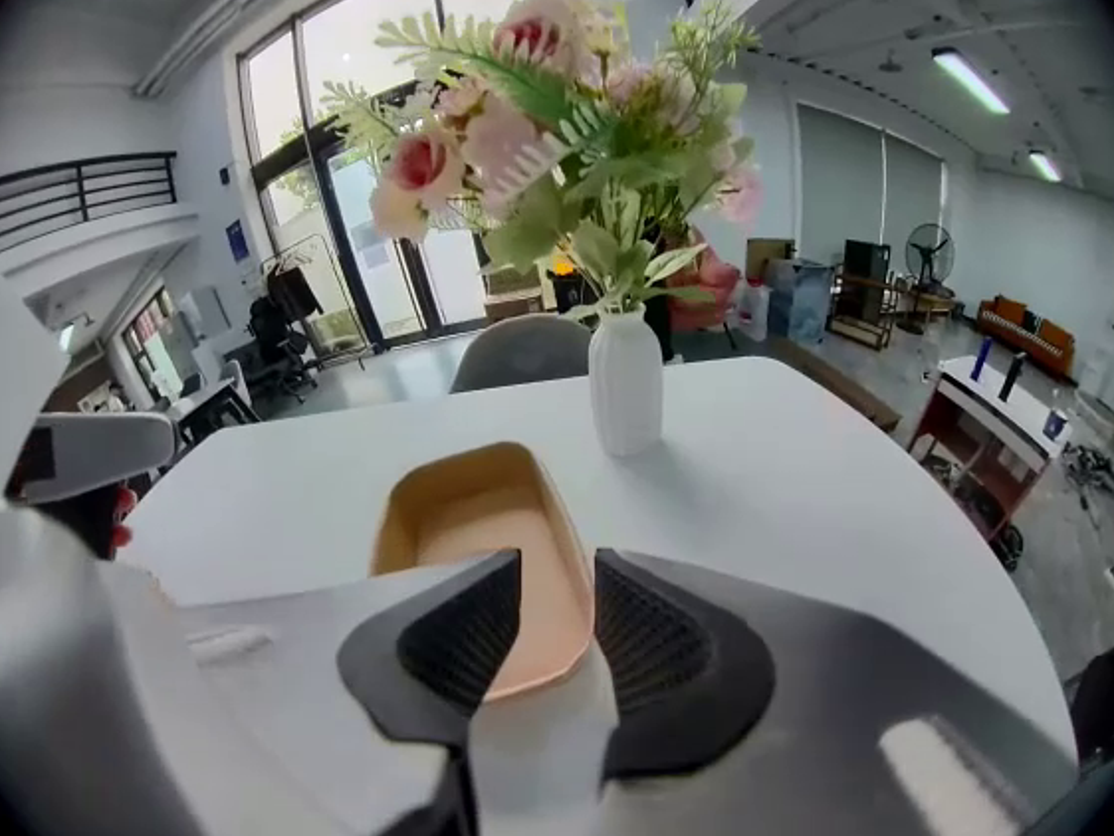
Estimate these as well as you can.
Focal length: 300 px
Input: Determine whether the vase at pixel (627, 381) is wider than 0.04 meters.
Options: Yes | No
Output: Yes
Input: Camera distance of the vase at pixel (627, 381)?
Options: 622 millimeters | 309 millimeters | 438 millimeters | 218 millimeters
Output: 218 millimeters
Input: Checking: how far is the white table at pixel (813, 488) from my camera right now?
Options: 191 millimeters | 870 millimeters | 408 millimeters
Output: 191 millimeters
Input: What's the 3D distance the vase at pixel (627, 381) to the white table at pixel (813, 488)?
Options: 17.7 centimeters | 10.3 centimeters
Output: 17.7 centimeters
